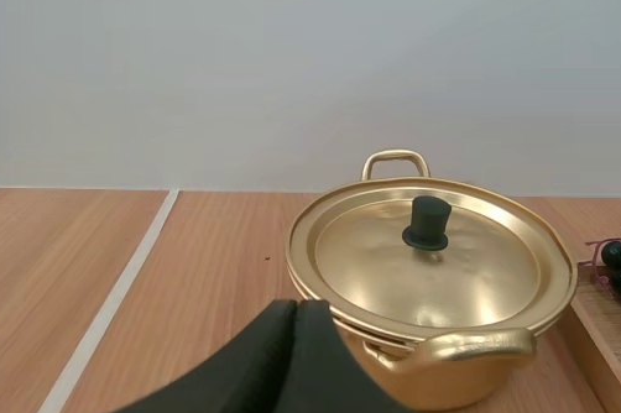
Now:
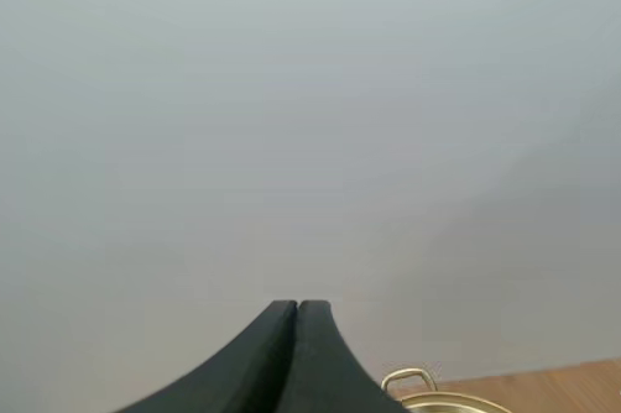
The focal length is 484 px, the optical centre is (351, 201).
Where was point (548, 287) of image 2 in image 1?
[574, 100]
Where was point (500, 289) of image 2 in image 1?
[518, 94]
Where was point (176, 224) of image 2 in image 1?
out of view
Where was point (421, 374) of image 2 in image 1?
[413, 157]
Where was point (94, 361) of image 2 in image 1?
[24, 111]
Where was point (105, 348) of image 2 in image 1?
[37, 95]
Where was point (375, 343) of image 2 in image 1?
[362, 137]
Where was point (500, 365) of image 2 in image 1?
[497, 185]
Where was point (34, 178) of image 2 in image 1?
out of view
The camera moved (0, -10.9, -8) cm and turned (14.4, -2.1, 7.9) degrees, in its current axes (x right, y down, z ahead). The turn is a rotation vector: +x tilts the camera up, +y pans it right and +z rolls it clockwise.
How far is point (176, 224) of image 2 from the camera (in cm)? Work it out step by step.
In image 1: out of view, so can't triangulate
Depth ≈ 49.9 cm
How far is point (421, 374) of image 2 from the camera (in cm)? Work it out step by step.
In image 1: (413, 157)
Lens distortion: small
With the camera's turn undone = (413, 157) rotated by (-14.4, 2.1, -7.9) degrees = (433, 270)
Disparity in y = 270 − 374 = -104 px
Pixels from centre = 270 − 201 = 69 px
Depth = (focal length × move down − pixels from centre × move ahead) ÷ disparity = (484 × (-10.9) − 69 × (-8)) ÷ (-104) = (-5275.6 − (-552)) ÷ (-104) = -4723.6 ÷ (-104) = 45.4 cm
